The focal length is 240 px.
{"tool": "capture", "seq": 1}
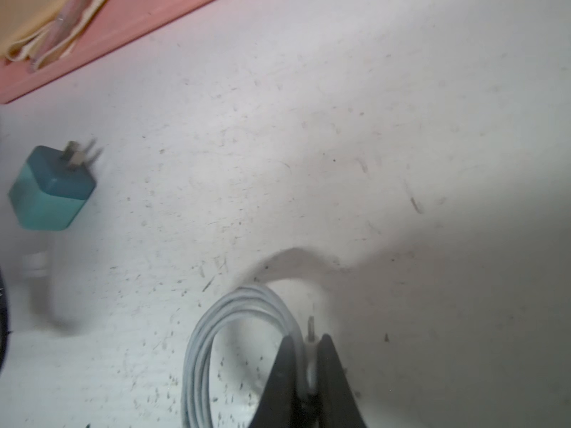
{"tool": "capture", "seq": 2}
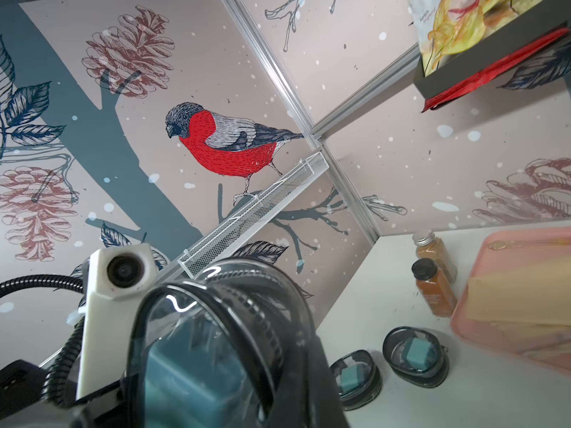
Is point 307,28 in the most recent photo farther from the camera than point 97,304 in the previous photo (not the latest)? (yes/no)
Yes
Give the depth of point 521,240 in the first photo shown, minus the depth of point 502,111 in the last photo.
-35.5 cm
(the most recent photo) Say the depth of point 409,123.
58.6 cm
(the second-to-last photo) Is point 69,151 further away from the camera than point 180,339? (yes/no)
Yes
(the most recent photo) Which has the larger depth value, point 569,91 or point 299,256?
Point 299,256
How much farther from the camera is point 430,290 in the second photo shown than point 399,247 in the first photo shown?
31.5 cm
